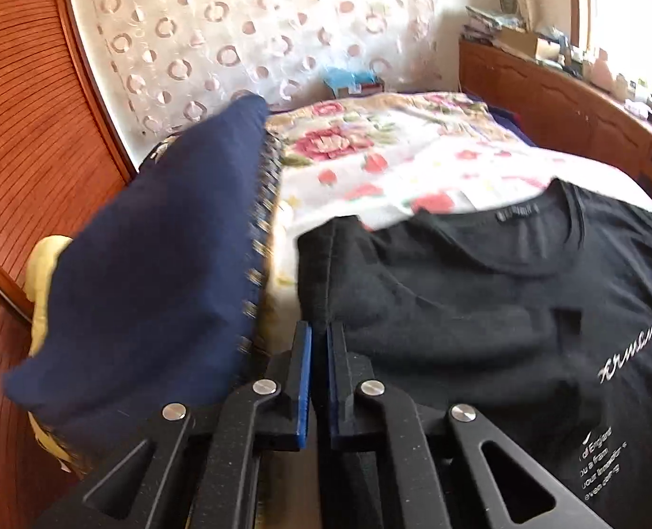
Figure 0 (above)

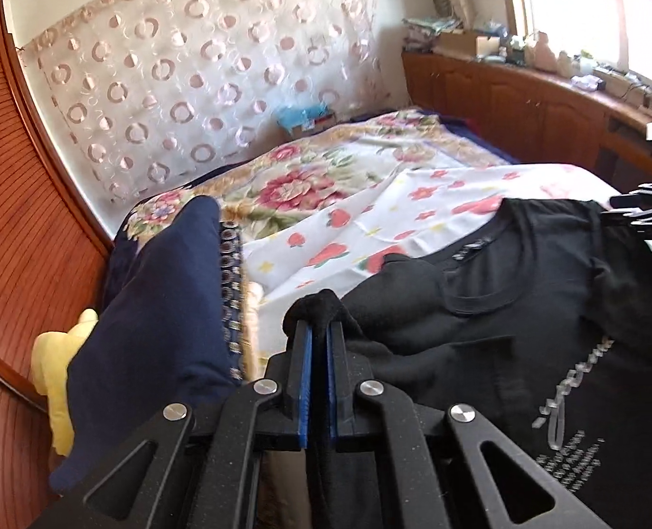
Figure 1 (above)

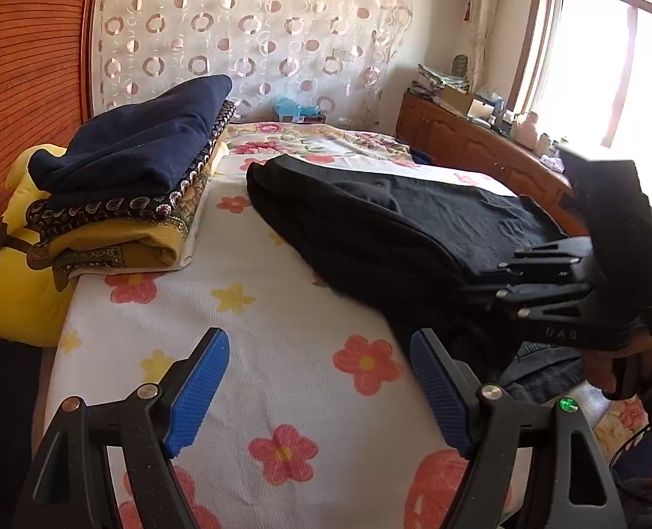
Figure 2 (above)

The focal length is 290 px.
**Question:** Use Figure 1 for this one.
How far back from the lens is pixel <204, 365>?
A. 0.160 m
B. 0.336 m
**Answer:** A. 0.160 m

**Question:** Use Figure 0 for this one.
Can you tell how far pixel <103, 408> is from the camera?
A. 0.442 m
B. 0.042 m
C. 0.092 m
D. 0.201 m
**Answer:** C. 0.092 m

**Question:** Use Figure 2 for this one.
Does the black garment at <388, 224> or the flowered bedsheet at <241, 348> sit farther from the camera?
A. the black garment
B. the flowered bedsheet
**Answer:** A. the black garment

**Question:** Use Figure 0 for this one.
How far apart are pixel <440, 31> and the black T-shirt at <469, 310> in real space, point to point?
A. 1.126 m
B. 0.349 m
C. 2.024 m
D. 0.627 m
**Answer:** C. 2.024 m

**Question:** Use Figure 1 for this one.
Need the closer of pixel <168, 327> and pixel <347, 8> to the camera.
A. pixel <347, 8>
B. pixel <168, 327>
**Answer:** B. pixel <168, 327>

